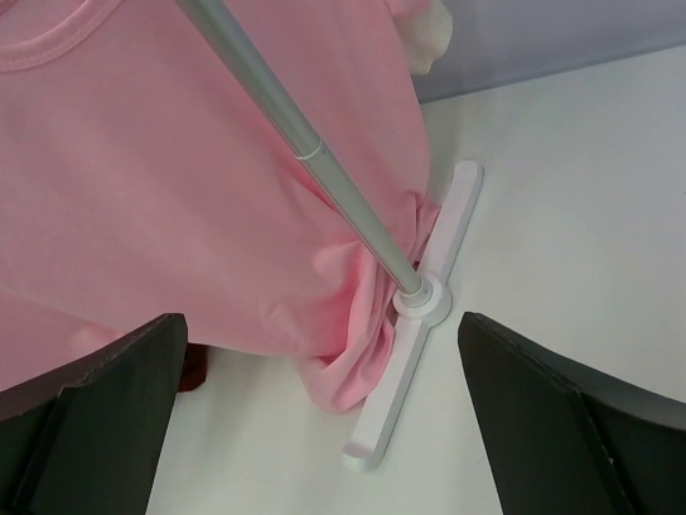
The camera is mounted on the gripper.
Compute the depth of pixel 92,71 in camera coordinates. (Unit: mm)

Roughly 292 mm.

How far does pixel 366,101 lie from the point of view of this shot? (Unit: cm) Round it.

Close to 45 cm.

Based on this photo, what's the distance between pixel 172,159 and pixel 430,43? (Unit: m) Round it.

approx 0.28 m

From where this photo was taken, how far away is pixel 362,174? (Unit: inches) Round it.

About 19 in.

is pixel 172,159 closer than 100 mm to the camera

No

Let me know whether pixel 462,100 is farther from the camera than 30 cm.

Yes

